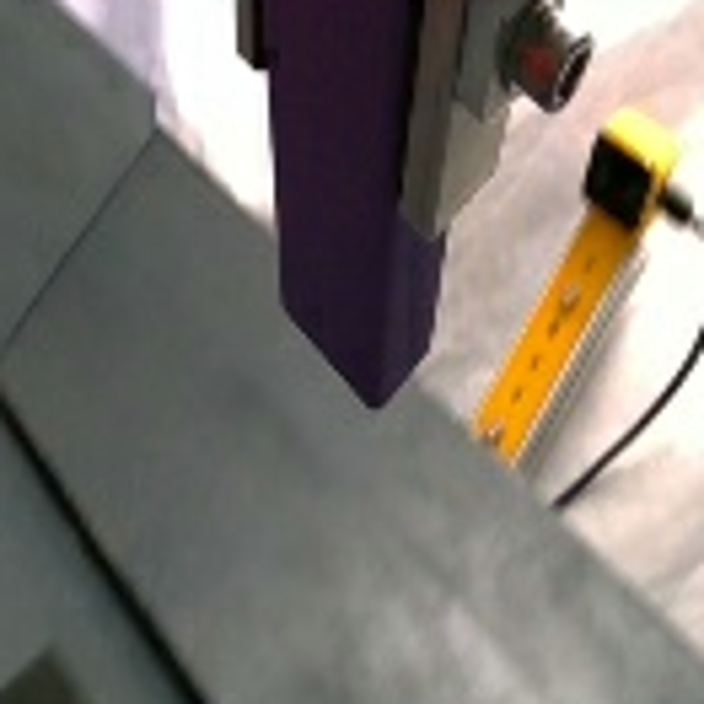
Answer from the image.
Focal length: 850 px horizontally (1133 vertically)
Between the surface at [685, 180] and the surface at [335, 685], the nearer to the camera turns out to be the surface at [335, 685].
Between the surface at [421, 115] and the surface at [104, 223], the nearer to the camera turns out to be the surface at [421, 115].
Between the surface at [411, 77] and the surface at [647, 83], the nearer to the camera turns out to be the surface at [411, 77].
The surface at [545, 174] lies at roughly 59 centimetres from the camera.
